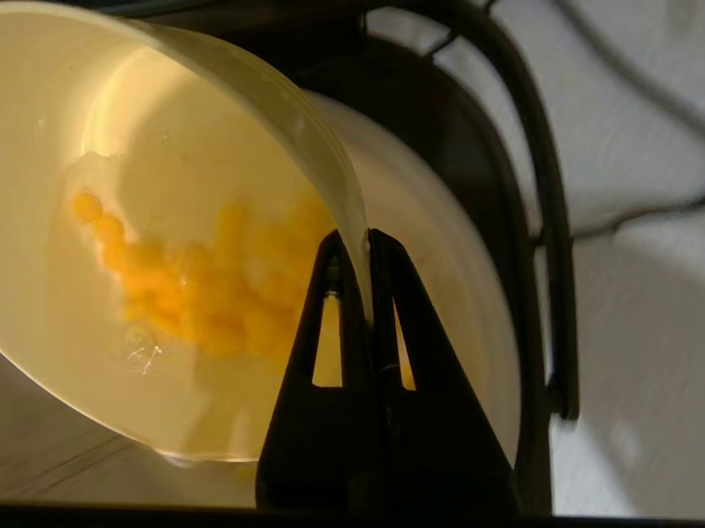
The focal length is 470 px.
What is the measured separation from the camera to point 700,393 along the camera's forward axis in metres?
0.312

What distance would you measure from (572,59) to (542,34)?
0.026 m

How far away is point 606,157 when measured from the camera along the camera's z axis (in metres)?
0.319

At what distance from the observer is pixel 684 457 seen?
0.313 meters

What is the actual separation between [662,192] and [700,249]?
4.3 centimetres

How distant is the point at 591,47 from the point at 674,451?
265 millimetres

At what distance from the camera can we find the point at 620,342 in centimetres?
31.9

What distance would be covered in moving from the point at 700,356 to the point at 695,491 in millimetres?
86

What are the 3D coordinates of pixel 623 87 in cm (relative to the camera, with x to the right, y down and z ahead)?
(17.3, -11.4, 31.7)

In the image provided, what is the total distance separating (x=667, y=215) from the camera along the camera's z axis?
31.4 centimetres

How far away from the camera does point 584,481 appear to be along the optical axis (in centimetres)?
32.1

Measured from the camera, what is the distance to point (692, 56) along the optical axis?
311 millimetres

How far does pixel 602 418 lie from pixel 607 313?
2.76 inches

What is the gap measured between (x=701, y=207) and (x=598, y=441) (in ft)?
0.536

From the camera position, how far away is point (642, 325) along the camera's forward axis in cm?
31.7

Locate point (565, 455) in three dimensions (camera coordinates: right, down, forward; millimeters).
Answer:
(141, 128, 323)

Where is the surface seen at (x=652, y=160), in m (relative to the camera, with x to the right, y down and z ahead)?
(0.191, -0.066, 0.315)

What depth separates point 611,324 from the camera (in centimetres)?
31.9
